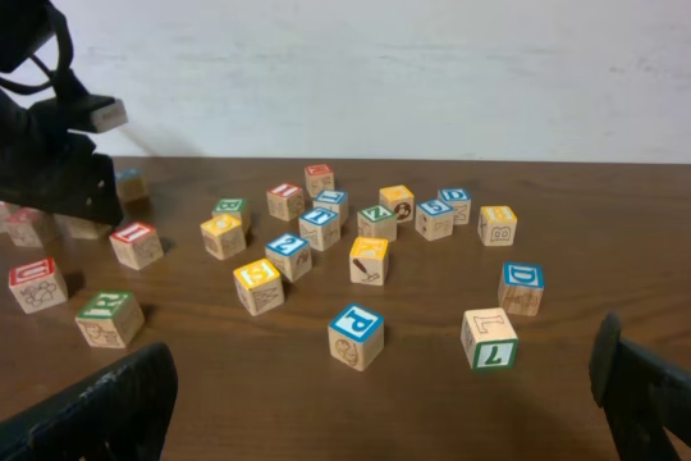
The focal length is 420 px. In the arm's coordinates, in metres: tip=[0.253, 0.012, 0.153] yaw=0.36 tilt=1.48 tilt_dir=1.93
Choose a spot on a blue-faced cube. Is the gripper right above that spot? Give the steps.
Blue-faced cube: at (356, 327)
Spot straight below the gripper: below the image
Gap right in the image: about -0.019 m
Gap up in the image: about 0.150 m
Image right, in the arm's axes = (cos(yaw), sin(yaw)) = (cos(0.36), sin(0.36)) = (0.936, 0.352)
Image up, in the arm's axes = (-sin(yaw), cos(yaw)) = (-0.352, 0.936)
Move = gap right * image right + gap up * image up = -0.019 * (0.936, 0.352) + 0.150 * (-0.352, 0.936) = (-0.071, 0.134) m
Target = tip + move = (0.253, 0.012) + (-0.071, 0.134) = (0.182, 0.146) m
Length of the move = sqrt((-0.071)^2 + 0.134^2) = 0.152 m
Lined up (within 0.02 m)? 0.152 >= 0.02, so no
